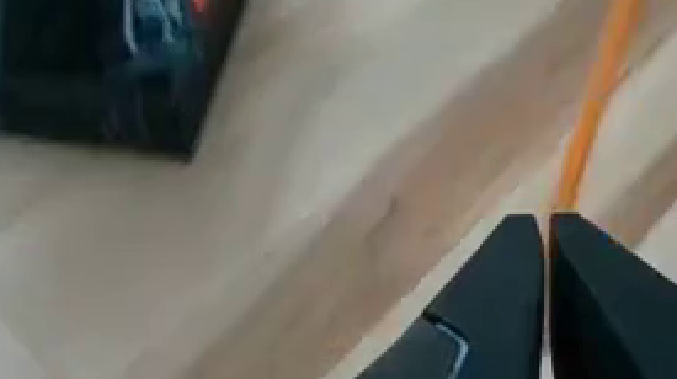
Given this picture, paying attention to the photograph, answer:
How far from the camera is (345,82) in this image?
0.304 meters

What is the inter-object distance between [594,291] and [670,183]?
21.8 centimetres

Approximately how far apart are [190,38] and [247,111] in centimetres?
3.3

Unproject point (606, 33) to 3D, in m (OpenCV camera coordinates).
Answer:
(0.107, -0.062, 0.304)

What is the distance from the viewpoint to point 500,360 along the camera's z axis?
0.066 m

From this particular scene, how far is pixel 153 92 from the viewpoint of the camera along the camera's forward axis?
0.278 meters

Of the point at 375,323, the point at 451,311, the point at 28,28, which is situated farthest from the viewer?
the point at 28,28

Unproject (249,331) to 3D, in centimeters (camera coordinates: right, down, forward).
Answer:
(-2.6, 4.3, 26.1)

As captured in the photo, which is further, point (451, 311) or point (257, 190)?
point (257, 190)

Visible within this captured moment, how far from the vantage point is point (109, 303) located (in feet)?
0.880

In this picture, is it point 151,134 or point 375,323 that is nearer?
point 375,323

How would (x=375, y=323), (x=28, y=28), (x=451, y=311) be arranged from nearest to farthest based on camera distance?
(x=451, y=311) → (x=375, y=323) → (x=28, y=28)

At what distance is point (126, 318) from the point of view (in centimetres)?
26.6

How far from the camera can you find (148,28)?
0.294 metres

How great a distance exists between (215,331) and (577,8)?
0.616ft

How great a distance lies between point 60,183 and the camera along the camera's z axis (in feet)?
0.953

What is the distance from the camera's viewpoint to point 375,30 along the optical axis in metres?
0.315

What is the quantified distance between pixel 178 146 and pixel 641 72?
0.175 m

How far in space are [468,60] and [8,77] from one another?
0.522 feet

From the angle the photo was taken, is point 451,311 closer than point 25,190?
Yes

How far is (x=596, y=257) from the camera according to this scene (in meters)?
0.086

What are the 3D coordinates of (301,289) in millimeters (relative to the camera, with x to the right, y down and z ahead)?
(-10, 31, 266)

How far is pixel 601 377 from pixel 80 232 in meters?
0.232
